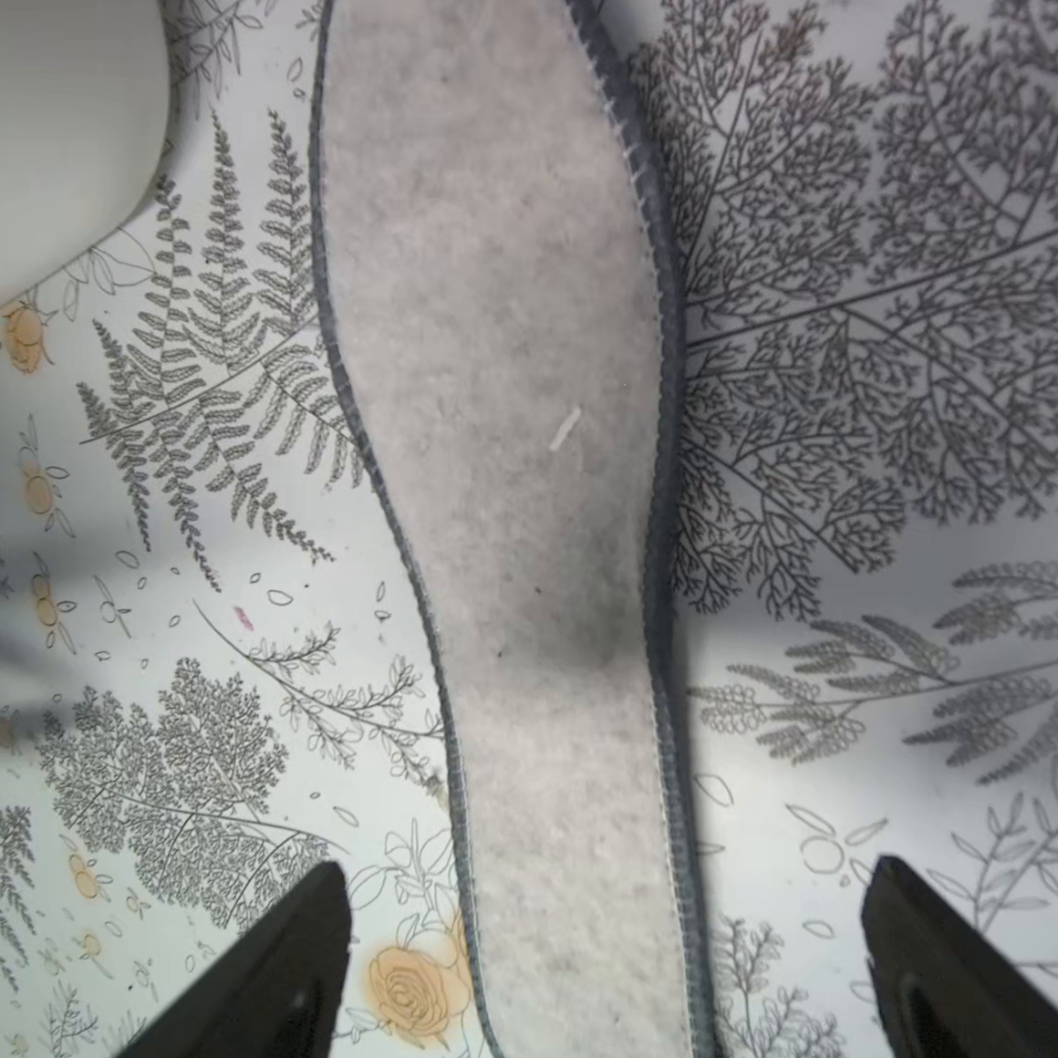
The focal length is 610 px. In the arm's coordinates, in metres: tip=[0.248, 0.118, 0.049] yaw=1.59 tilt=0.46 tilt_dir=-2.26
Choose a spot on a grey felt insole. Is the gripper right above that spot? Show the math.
Grey felt insole: pixel (486, 250)
Going straight down, the gripper lands at: (668, 770)
Error right in the image ≈ -0.041 m
Error up in the image ≈ 0.101 m
Image right, in the arm's axes = (cos(yaw), sin(yaw)) = (cos(1.59), sin(1.59)) = (-0.019, 1.000)
Image up, in the arm's axes = (-sin(yaw), cos(yaw)) = (-1.000, -0.019)
Move = error right · image right + error up · image up = -0.041 · (-0.019, 1.000) + 0.101 · (-1.000, -0.019) = (-0.100, -0.043) m
Target = tip + move = (0.248, 0.118) + (-0.100, -0.043) = (0.148, 0.075) m
Distance to move = √((-0.100)² + (-0.043)²) = 0.109 m
Lined up (within 0.02 m)? 0.109 ≥ 0.02, so no
